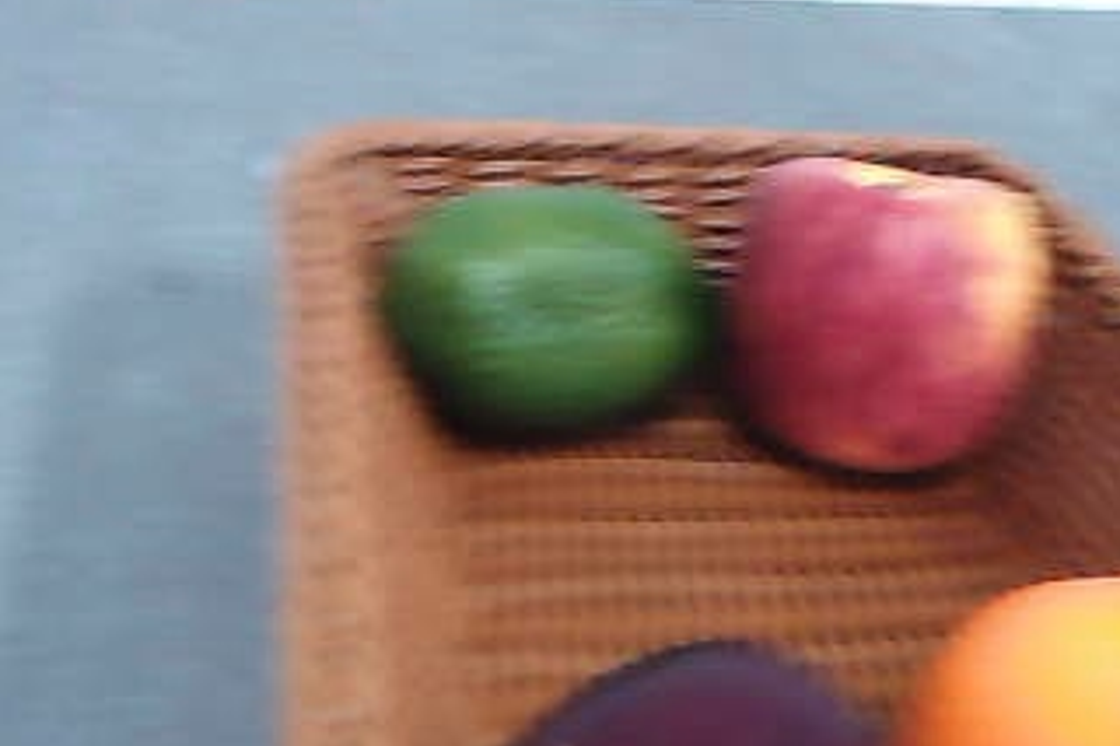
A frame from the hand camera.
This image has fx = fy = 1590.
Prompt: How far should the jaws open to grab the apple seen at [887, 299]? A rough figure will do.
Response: I'd estimate 7cm.

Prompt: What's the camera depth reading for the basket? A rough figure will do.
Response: 34cm, roughly.

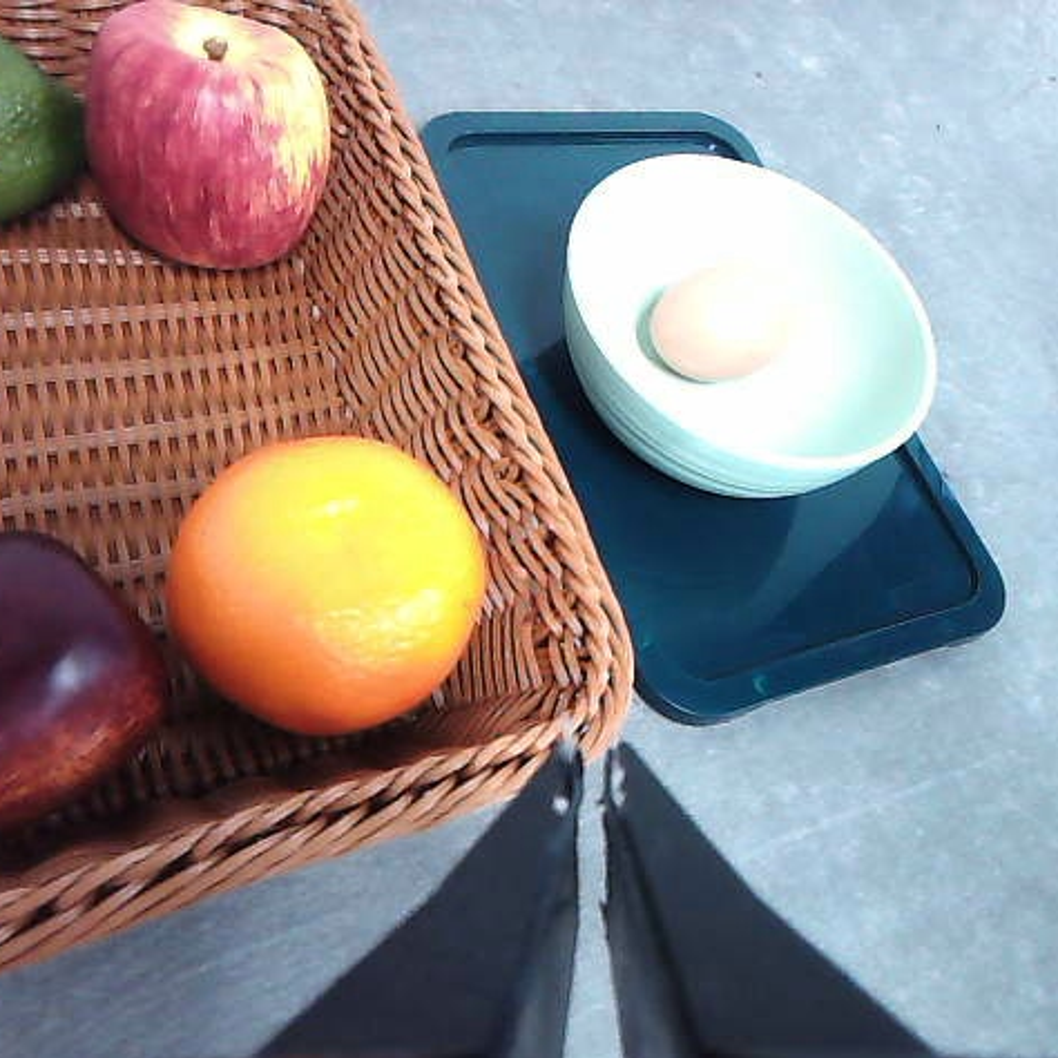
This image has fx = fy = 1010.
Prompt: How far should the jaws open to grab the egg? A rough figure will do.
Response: I'd estimate 6cm.

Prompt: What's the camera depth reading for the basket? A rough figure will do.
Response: 30cm, roughly.

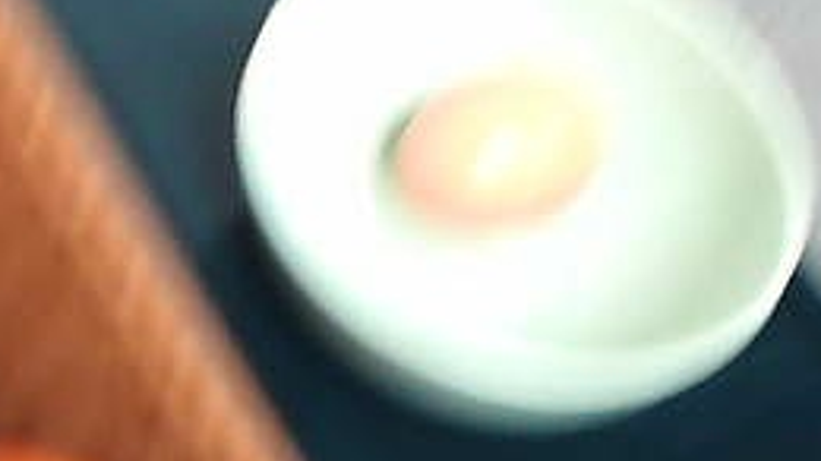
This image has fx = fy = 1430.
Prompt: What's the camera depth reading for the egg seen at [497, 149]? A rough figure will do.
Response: 39cm, roughly.

